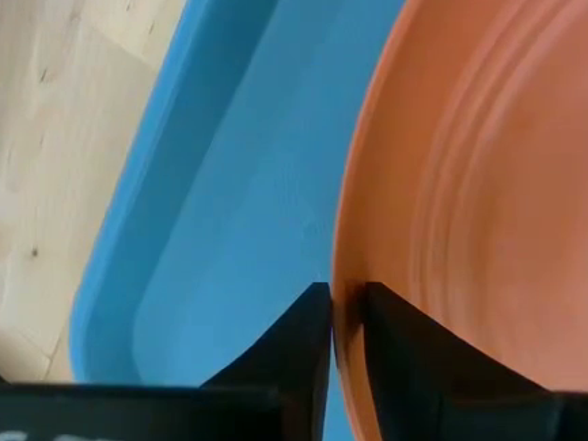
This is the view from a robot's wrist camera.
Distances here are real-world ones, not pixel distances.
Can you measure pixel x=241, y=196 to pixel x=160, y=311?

7.5 cm

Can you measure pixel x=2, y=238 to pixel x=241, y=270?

15.1 cm

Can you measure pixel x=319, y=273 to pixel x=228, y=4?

11.2 cm

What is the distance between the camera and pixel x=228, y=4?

16.5 cm

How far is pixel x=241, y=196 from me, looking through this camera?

19.1 cm

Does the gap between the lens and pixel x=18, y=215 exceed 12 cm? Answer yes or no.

Yes

